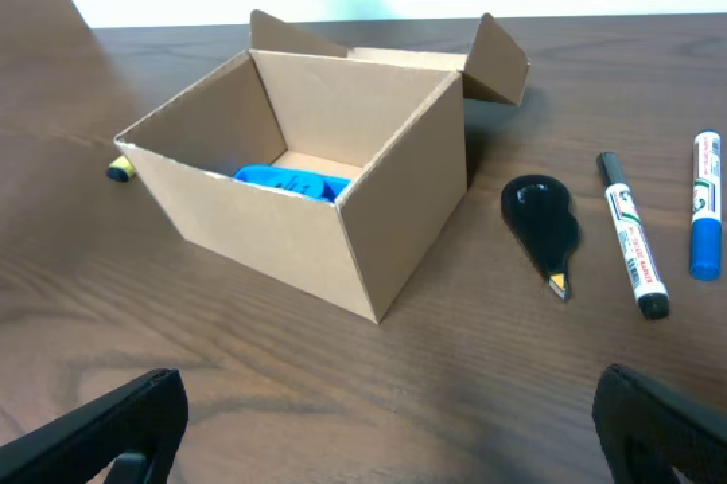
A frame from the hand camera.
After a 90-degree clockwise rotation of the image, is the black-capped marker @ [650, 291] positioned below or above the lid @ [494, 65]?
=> below
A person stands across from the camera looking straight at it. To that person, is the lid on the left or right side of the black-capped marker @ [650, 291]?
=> right
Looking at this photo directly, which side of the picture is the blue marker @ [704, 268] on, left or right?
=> right
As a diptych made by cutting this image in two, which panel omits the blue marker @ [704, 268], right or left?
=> left
